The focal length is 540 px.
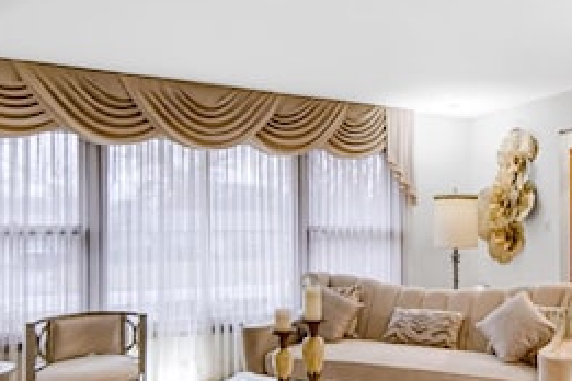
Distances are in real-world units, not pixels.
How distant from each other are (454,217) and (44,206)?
285 centimetres

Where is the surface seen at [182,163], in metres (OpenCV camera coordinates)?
(-0.70, -0.19, 4.43)

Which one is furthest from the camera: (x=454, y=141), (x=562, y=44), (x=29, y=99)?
(x=454, y=141)

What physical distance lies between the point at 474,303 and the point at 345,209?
169 centimetres

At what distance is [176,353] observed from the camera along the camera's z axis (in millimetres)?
4282

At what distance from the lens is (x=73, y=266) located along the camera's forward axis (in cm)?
414

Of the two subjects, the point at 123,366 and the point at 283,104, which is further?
the point at 283,104

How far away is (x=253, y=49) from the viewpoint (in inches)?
141

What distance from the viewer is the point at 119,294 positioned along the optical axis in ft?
13.8

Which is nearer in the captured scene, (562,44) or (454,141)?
(562,44)

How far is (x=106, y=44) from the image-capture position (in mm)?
3638

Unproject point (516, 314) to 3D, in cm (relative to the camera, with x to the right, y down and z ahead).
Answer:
(135, 72, 290)

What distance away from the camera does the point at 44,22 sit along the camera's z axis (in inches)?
131

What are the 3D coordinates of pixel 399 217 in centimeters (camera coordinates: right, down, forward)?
(112, 27, 503)

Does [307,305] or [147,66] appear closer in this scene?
[307,305]

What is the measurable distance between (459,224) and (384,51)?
4.68 ft

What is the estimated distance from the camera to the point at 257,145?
14.7 ft

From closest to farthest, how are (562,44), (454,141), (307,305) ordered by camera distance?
(307,305) < (562,44) < (454,141)

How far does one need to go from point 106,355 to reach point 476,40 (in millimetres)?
3005

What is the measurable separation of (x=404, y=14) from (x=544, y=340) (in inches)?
76.4

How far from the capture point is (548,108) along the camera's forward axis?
169 inches

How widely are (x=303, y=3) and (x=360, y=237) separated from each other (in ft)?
8.31

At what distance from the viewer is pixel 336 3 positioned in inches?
110
